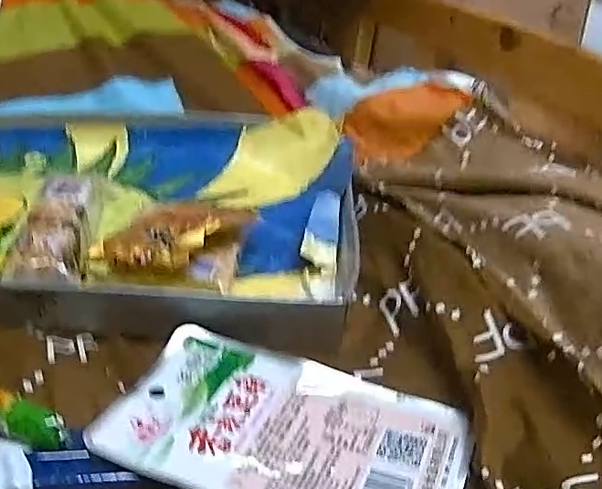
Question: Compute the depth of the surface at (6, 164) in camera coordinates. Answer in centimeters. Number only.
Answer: 54.7

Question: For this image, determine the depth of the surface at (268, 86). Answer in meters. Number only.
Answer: 0.661

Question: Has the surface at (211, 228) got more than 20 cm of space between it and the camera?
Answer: Yes

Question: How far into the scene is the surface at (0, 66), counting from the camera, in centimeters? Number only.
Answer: 62.4

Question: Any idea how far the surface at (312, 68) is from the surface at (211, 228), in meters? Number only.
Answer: 0.319

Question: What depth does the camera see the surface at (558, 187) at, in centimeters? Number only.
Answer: 39.1

